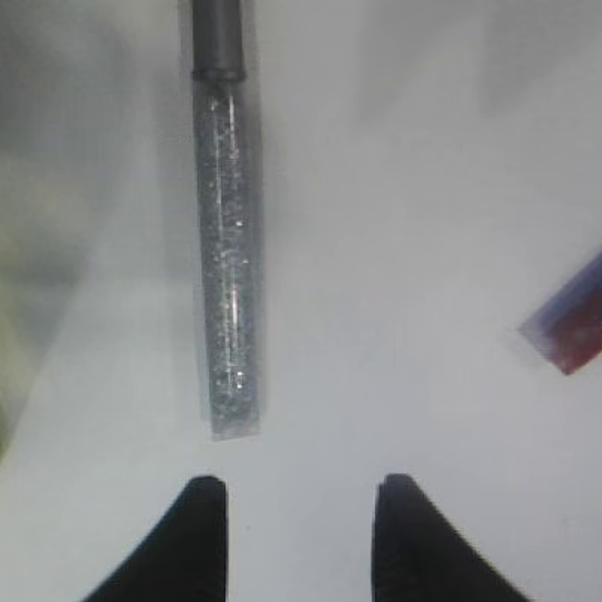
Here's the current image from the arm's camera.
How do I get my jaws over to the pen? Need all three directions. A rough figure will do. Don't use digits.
Left: twenty millimetres / up: seventeen millimetres / forward: ninety-four millimetres.

